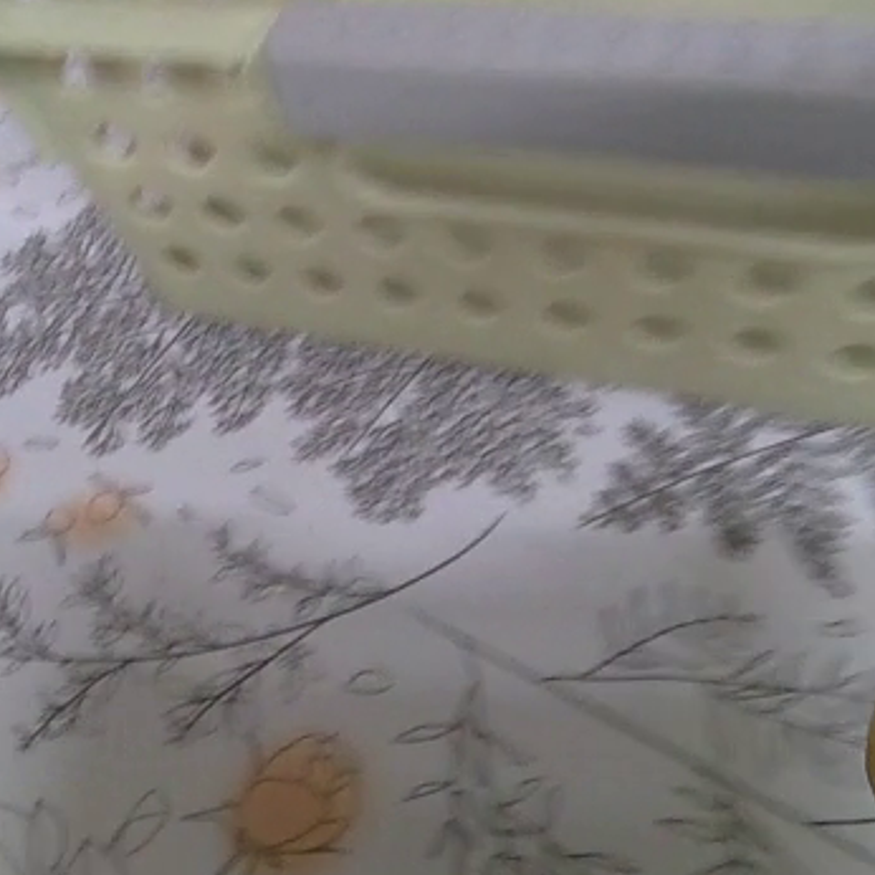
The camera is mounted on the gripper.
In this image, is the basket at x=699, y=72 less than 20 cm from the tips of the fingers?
yes
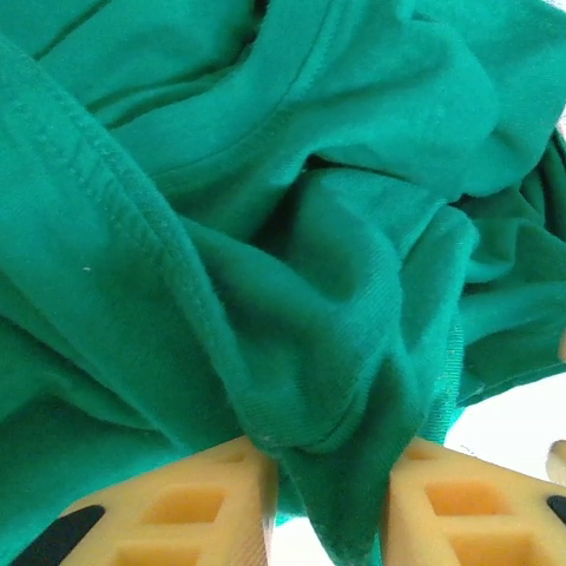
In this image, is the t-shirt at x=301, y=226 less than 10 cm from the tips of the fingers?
yes
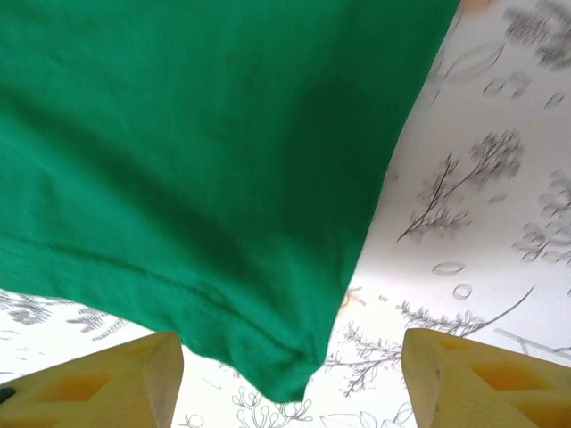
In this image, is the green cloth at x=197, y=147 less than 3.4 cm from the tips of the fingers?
no
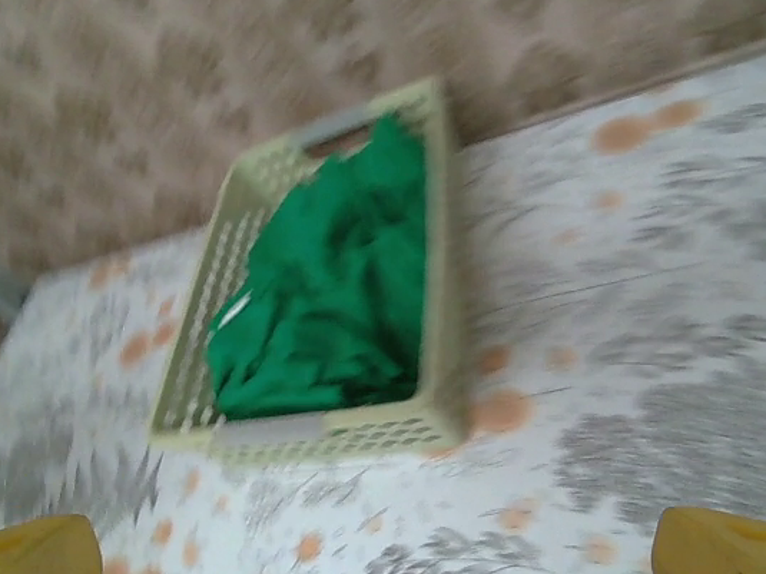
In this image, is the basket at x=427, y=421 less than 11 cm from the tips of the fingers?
no
